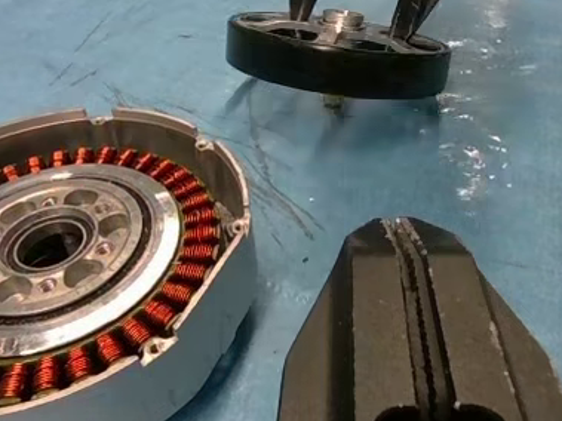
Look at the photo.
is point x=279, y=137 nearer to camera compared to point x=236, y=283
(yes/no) no
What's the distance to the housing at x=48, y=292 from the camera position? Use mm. 134
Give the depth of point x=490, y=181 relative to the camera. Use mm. 193
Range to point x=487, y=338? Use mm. 68
